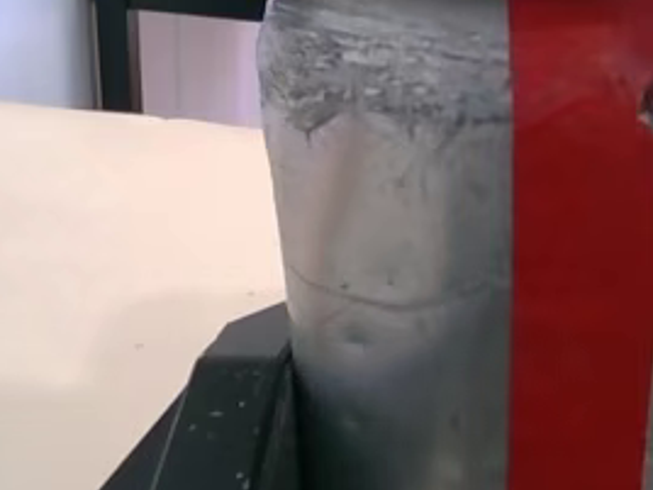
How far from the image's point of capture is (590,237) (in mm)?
60

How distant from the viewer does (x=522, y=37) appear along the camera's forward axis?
60mm

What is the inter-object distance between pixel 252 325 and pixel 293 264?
1.2cm

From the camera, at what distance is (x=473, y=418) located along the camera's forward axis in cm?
6.6

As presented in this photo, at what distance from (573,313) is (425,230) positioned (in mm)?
11

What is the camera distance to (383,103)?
0.063 m

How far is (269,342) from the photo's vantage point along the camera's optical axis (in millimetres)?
80

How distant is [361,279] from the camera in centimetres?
6.8

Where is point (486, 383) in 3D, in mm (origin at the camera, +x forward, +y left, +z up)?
(64, -11, -10)

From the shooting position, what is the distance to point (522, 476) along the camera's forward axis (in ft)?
0.216

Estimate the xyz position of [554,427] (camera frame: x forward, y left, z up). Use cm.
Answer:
(6.4, -1.5, -1.3)

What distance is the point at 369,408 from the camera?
71 mm

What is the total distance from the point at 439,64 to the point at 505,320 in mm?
17

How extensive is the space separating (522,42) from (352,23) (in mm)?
12

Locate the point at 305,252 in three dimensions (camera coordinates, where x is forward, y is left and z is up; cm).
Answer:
(7.2, 0.1, -0.1)

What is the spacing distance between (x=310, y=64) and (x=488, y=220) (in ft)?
0.053

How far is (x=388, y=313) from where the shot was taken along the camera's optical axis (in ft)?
0.221
